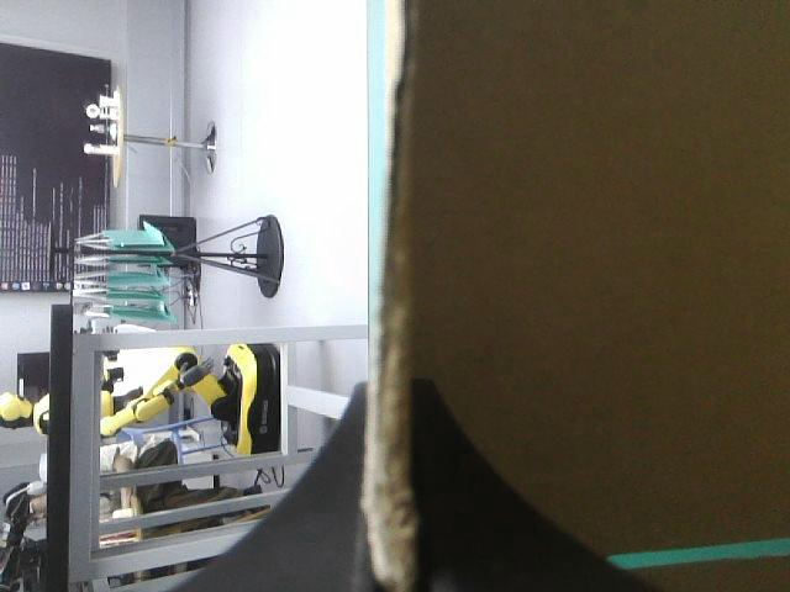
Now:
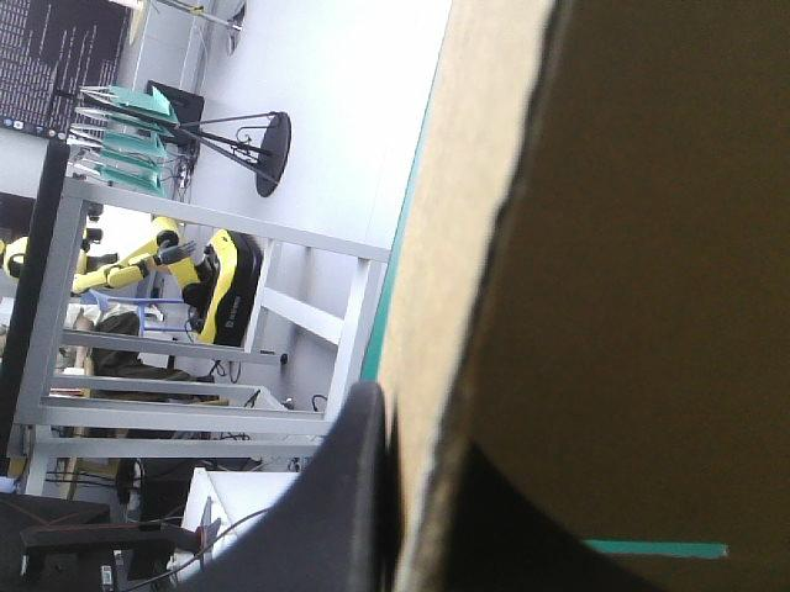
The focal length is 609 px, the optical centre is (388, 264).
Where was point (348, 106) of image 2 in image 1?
[327, 195]
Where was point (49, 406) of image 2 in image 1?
[102, 558]
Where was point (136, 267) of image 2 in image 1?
[161, 396]
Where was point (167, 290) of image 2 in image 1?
[197, 409]
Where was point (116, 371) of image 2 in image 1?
[164, 503]
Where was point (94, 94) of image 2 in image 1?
[90, 243]
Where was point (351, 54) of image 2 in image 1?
[319, 148]
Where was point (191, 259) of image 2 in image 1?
[213, 375]
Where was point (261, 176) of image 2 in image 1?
[262, 280]
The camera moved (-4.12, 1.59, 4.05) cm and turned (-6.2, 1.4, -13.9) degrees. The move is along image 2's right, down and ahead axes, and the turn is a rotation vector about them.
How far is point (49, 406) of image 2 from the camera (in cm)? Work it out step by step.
Same point in image 1: (102, 558)
Lens distortion: small
With the camera's turn undone = (102, 558) rotated by (6.2, -1.4, 13.9) degrees = (42, 409)
Shift in x = 42 - 49 = -7 px, too small to triangulate
Estimated depth ~ 134.8 cm
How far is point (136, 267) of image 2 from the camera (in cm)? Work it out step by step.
Same point in image 1: (161, 396)
Lens distortion: small
With the camera's turn undone = (161, 396) rotated by (6.2, -1.4, 13.9) degrees = (130, 270)
Shift in x = 130 - 136 = -6 px, too small to triangulate
Estimated depth ~ 252.2 cm
